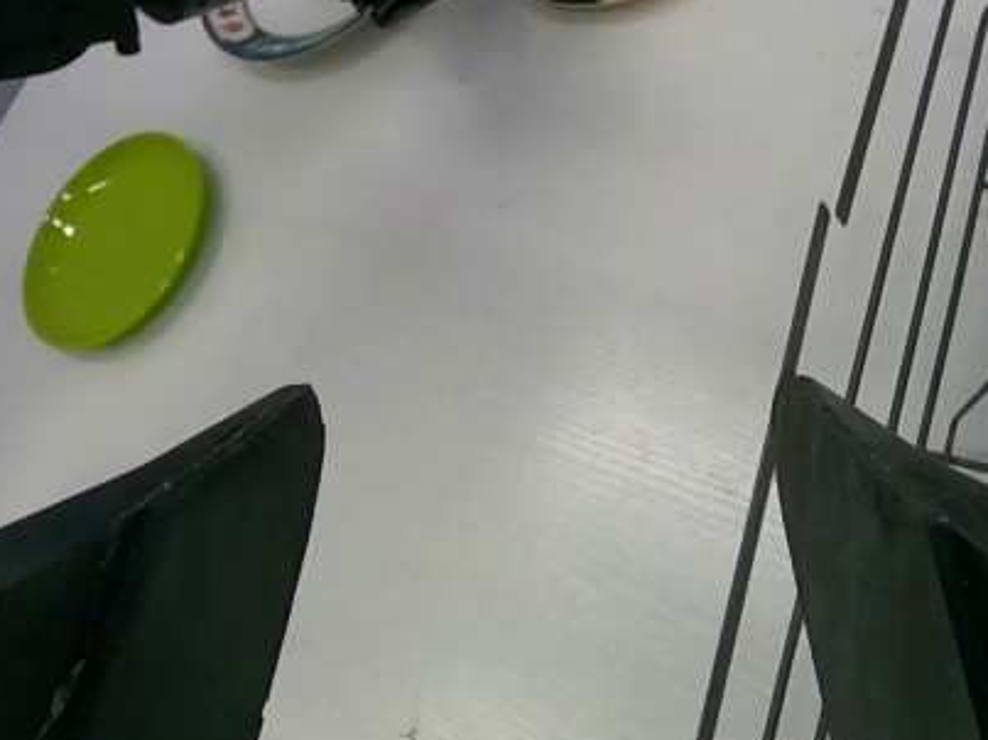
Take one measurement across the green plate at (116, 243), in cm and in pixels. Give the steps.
Physical size ≈ 14.9 cm
Opposite edges: (43, 339), (187, 147)
Apparent size = √((187 - 43)² + (339 - 147)²) = 240 px
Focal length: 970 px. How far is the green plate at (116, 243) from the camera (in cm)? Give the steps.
Depth = focal length · physical size / apparent size = 970 · 14.9 / 240 = 60.2 cm
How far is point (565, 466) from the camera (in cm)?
42.7
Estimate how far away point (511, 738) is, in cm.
38.9
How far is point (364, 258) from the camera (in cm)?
52.7
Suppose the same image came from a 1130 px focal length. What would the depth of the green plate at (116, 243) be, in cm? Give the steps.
Depth = focal length · physical size / apparent size = 1130 · 14.9 / 240 = 70.2 cm
